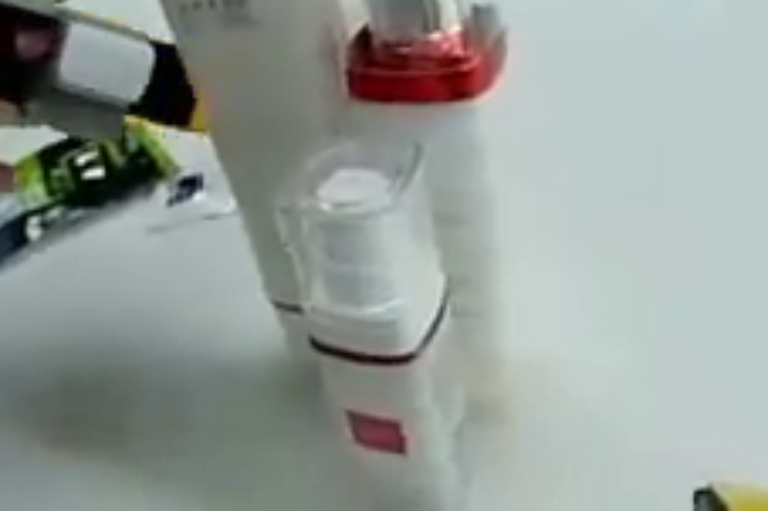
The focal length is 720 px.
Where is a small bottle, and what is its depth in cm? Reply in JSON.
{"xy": [353, 218], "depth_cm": 14.0}
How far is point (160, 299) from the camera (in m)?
0.327
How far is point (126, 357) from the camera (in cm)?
29.9
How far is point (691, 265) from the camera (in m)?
0.259
